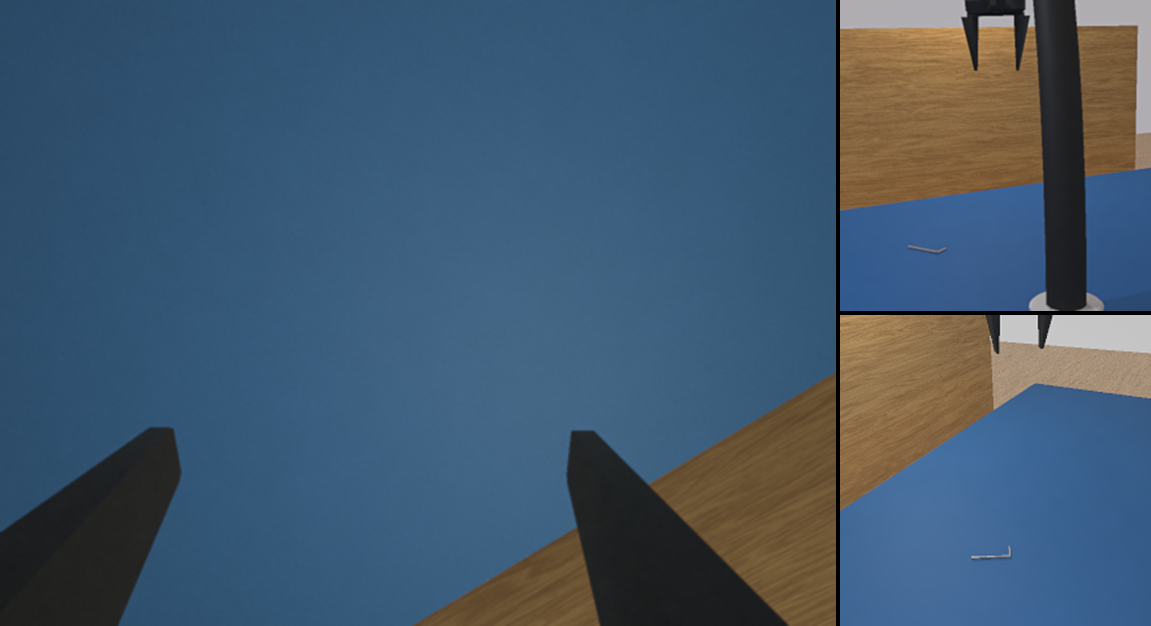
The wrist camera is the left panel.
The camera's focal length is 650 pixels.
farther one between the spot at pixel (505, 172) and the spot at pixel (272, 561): the spot at pixel (272, 561)
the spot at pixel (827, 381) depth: 67.2 centimeters
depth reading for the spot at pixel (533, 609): 71.9 centimeters
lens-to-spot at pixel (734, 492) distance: 65.2 centimeters
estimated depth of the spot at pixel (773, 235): 39.5 centimeters
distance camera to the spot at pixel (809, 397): 67.4 centimeters
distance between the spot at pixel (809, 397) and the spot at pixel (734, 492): 12.9 centimeters
